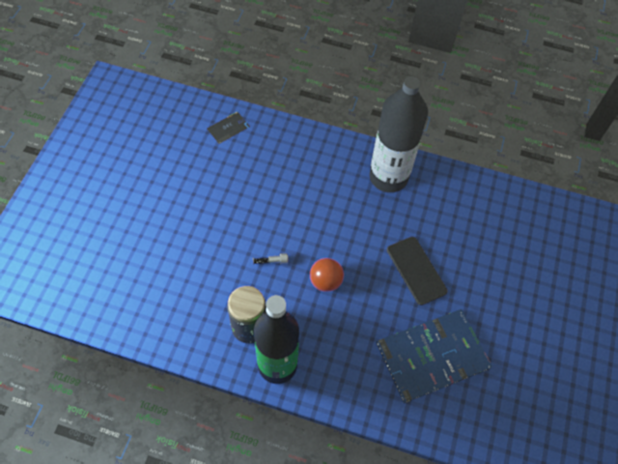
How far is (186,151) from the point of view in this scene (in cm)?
153.8

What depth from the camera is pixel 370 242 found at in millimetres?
1444

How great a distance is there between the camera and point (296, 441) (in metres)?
2.006

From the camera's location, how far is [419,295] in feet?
4.531

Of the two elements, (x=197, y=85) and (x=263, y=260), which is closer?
(x=263, y=260)

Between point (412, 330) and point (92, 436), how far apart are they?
44.56 inches

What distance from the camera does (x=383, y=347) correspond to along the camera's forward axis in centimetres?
132.3

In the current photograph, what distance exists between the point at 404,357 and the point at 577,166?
1507mm

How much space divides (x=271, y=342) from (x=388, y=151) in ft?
1.582

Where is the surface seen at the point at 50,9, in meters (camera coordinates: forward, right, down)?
(2.786, -1.049, -0.904)

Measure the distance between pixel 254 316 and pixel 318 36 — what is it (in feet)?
5.937

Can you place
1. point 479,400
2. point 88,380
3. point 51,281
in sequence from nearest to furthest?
1. point 479,400
2. point 51,281
3. point 88,380

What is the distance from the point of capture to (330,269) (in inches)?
52.68

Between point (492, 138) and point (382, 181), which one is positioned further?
point (492, 138)

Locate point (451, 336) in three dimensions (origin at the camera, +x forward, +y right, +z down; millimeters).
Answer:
(1337, 278, 204)

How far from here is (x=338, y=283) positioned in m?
1.349

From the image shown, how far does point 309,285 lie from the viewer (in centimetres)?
139.2
